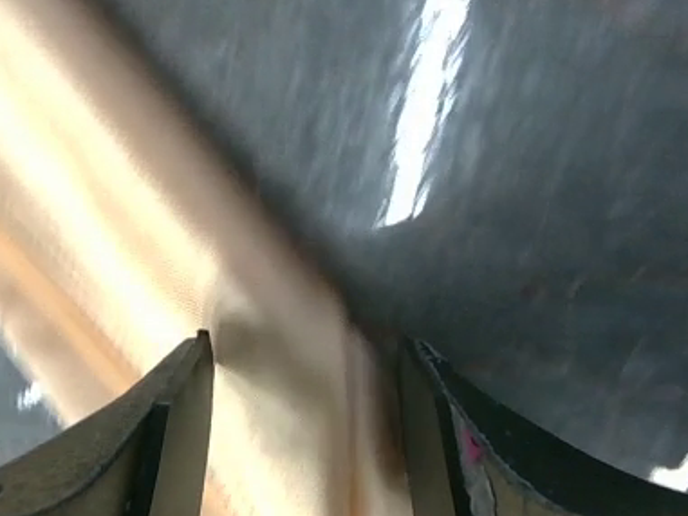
Of the two, pixel [539, 444] and pixel [78, 22], which one is farther back?
Pixel [78, 22]
Estimate the camera's range to pixel [47, 412]. Answer in mm. A rough figure will do. Say it as you would aloud.
Two hundred twenty-two millimetres
Find the distance between pixel [275, 491] and the camera. Answer in mm. A rough figure will do. Say it as you would aloud.
One hundred sixty-nine millimetres
So how far is pixel [47, 412] from pixel [147, 56]? Answer in mm. A rough figure will do. Say it as you would aloud.
One hundred twenty-three millimetres
Estimate the camera's range to pixel [74, 193]. Answer in mm. A rough figure will do. Say it as you would aloud.
One hundred seventy-four millimetres
What's the depth to pixel [147, 56]? Answer in mm. A rough figure will do. Say it as you would aloud.
One hundred sixty-three millimetres
How far is pixel [74, 193] from pixel [275, 491]? Answer in mm. A rough figure will do. Say it as you would aloud.
Eighty-nine millimetres
